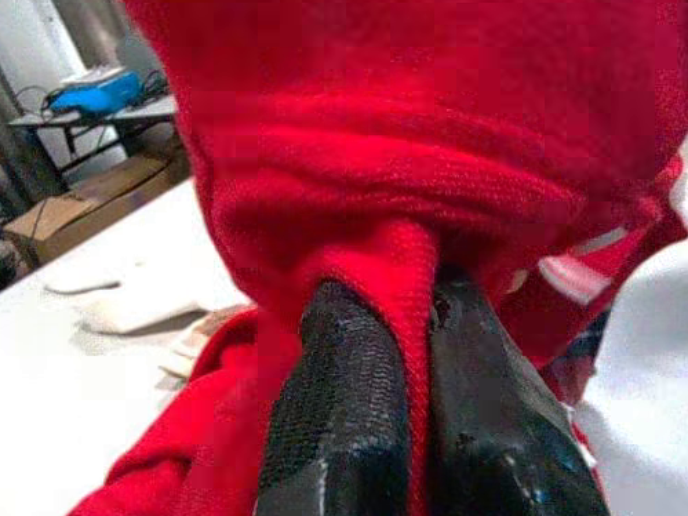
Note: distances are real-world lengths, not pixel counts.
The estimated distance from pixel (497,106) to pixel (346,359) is 4.1 cm.
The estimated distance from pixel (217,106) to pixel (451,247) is 4.8 cm.
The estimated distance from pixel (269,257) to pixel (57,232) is 125.7 cm.
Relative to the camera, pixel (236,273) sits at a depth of 11.2 cm.
